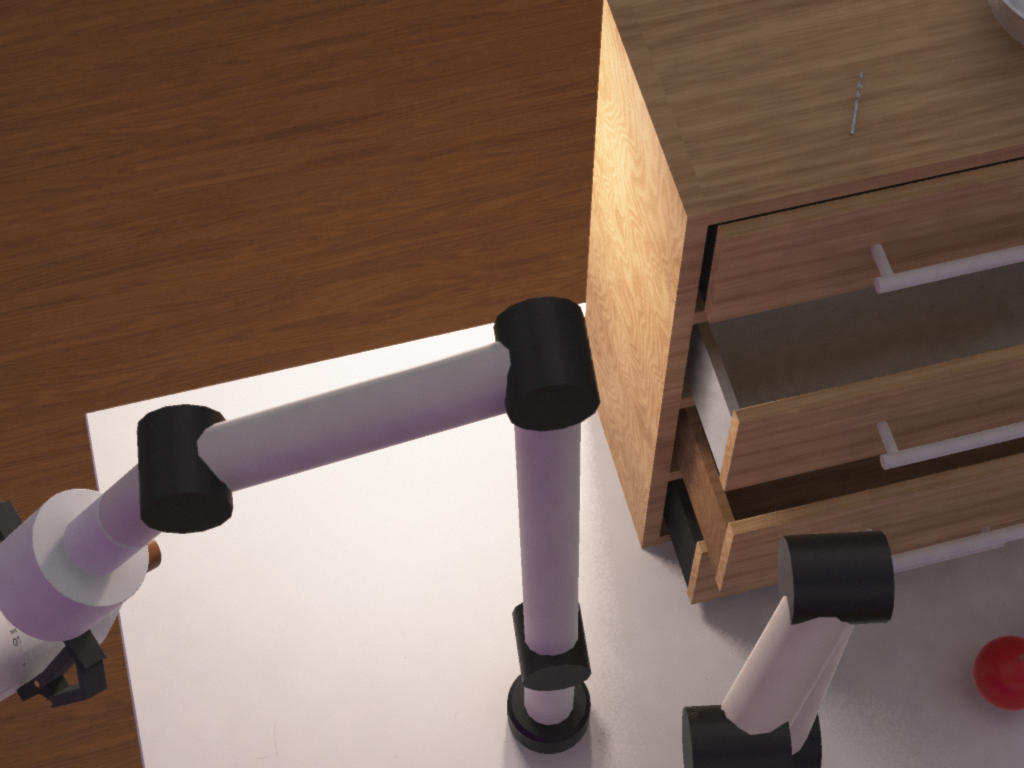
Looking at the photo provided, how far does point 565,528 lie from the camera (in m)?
1.209

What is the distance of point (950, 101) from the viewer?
125.1cm

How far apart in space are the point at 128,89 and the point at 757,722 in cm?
216.6

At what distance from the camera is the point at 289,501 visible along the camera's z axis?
1676 mm

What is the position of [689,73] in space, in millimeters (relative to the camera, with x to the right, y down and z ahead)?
(121, -212, 1264)

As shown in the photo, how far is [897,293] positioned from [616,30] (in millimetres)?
343

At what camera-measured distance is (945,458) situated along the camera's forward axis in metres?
1.534

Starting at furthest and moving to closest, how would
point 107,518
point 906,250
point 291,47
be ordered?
point 291,47 > point 906,250 > point 107,518

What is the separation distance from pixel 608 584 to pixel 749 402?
0.288 m

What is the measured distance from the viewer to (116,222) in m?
2.935

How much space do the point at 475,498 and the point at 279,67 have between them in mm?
1588

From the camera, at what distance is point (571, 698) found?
1511 millimetres

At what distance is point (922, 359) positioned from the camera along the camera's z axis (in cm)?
143.7

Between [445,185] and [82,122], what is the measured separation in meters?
0.612

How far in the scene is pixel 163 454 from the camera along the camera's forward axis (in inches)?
41.83

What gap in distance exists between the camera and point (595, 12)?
10.325ft

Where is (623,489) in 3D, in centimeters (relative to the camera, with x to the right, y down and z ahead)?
(10.1, 9.6, 167.6)

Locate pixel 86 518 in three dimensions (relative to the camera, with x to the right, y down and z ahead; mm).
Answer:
(-260, 82, 1132)

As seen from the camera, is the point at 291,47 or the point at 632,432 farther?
the point at 291,47

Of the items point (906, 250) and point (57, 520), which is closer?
point (57, 520)

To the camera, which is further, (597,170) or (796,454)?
(597,170)

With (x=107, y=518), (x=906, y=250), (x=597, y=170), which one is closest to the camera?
(x=107, y=518)

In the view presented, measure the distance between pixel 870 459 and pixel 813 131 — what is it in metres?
0.388
